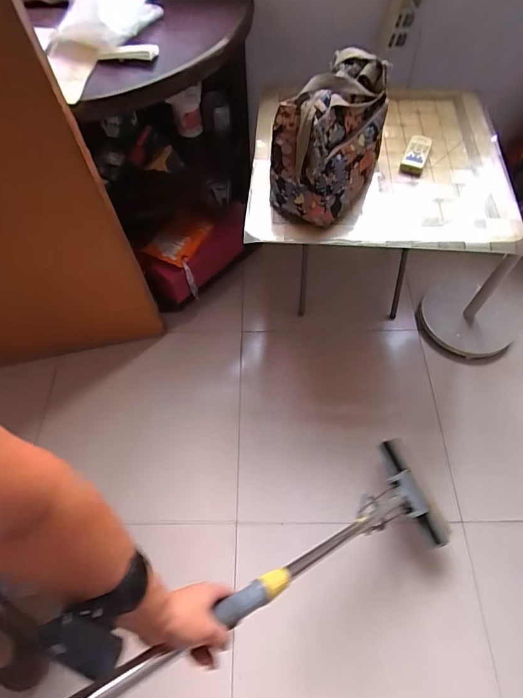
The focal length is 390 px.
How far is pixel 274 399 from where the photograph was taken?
1564 millimetres

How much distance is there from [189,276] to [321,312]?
1.478ft

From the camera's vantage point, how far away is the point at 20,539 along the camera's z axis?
0.277 metres

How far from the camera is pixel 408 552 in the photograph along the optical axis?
3.341ft

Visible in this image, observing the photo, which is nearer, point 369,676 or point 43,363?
point 369,676

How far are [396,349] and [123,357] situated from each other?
95.3 centimetres

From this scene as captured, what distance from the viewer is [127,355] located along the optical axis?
1335 millimetres

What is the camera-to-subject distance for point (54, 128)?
719mm

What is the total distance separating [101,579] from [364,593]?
0.907m

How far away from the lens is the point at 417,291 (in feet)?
4.354

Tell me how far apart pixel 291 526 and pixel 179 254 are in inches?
33.27

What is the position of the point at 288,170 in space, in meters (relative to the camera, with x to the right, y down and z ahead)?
(0.055, -0.366, 0.807)

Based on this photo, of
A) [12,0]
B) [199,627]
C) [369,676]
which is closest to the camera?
[199,627]

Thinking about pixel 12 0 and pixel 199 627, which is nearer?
pixel 199 627

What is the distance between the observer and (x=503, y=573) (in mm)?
994

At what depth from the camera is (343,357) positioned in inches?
55.43

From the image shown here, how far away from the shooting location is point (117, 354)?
52.23 inches

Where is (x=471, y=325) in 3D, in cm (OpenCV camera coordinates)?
(68.6, -7.7, 127.6)

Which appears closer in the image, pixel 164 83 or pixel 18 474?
pixel 18 474

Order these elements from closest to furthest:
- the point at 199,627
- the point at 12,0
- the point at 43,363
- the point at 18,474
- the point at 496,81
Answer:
the point at 18,474, the point at 199,627, the point at 12,0, the point at 496,81, the point at 43,363

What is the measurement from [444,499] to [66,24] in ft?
4.604

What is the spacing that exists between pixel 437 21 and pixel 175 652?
4.466 ft

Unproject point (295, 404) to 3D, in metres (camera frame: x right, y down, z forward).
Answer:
(0.136, 0.220, 1.550)
